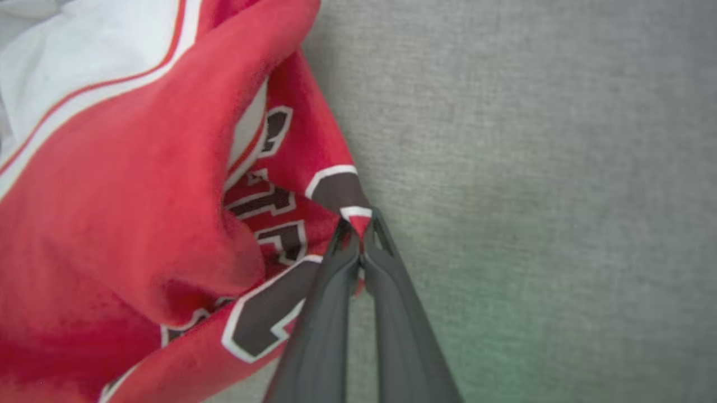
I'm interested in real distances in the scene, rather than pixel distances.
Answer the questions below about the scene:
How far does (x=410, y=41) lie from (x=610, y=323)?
0.433 ft

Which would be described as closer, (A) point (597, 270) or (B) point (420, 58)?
(A) point (597, 270)

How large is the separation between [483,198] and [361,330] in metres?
0.068

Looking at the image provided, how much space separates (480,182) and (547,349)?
63 mm

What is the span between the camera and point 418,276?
10.3 cm

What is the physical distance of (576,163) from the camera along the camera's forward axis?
0.324ft

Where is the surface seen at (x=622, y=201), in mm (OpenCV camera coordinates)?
(95, 1, 94)

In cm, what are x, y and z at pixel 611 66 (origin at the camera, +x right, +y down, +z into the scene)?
(10.0, -5.2, 10.3)

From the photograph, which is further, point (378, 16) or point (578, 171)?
point (378, 16)

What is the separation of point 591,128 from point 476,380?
0.337ft

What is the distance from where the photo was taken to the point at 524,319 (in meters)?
0.095

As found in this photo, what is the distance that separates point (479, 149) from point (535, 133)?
22 mm

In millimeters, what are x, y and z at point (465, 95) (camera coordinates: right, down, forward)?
(44, -41, 110)

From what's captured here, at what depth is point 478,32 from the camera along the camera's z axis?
4.49 inches

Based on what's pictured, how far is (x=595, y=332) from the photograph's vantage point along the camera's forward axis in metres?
0.090

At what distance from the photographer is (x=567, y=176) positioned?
0.099 metres

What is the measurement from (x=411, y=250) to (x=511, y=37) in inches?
3.84

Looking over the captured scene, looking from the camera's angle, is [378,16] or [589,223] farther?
[378,16]

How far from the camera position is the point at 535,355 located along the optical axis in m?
0.093

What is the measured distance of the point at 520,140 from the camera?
10.4 centimetres

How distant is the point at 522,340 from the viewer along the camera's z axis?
0.309 ft
